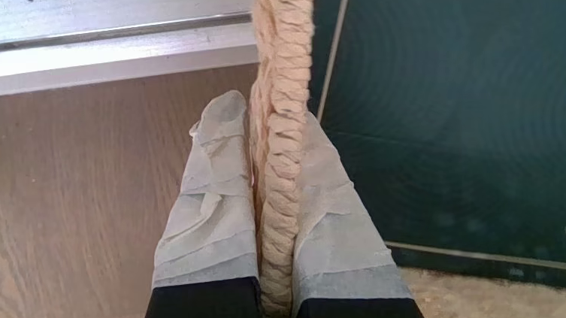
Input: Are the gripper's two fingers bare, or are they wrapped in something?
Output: They are wrapped in a pale, wrinkled tape-like covering.
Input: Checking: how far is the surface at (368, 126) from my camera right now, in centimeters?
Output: 18
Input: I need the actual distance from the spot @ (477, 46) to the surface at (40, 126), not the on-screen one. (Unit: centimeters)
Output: 39
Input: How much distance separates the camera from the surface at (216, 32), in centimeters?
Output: 39
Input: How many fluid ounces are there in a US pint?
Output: 16 fluid ounces
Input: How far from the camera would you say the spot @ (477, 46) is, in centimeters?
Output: 18
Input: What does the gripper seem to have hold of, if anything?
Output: A braided, cream-coloured rope-like piece
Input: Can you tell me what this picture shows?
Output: A close view of two pale, wrapped gripper fingers with a braided, cream-coloured strand between them, above a brown wood-look surface and a dark green one.
